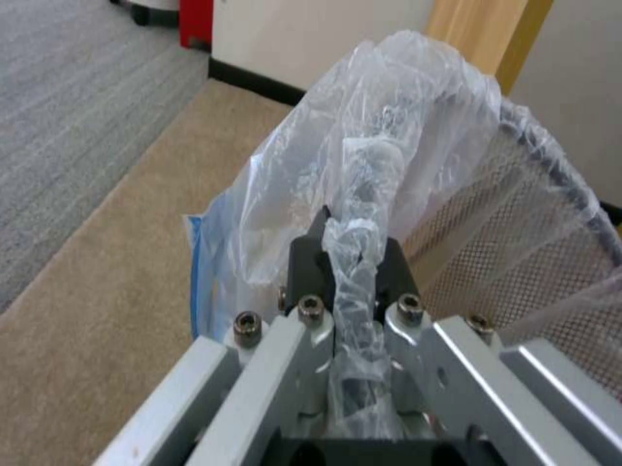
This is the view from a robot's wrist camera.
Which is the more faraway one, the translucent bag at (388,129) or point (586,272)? Point (586,272), it's more distant.
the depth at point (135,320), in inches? 18.1 inches, roughly.
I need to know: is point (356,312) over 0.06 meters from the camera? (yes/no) Yes.
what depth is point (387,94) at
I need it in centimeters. 12.8 centimeters.
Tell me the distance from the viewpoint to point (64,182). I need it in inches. 23.3 inches or so.
